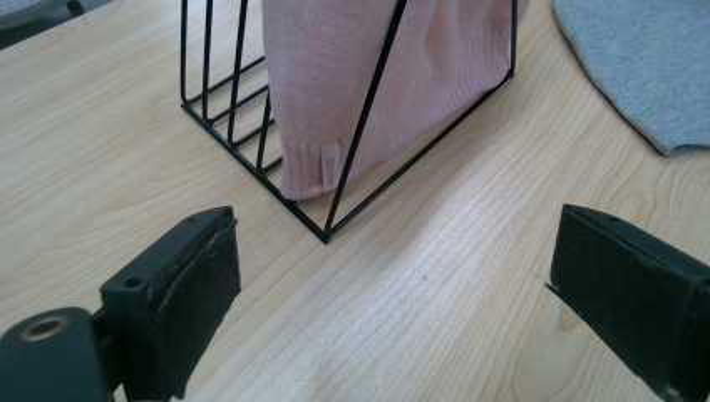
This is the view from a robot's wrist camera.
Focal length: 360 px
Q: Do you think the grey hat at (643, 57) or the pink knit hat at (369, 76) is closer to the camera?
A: The pink knit hat, by the look of it.
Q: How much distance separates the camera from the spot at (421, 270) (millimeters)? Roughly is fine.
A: Maybe 192 mm.
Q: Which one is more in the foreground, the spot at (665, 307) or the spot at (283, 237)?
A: The spot at (665, 307) is in front.
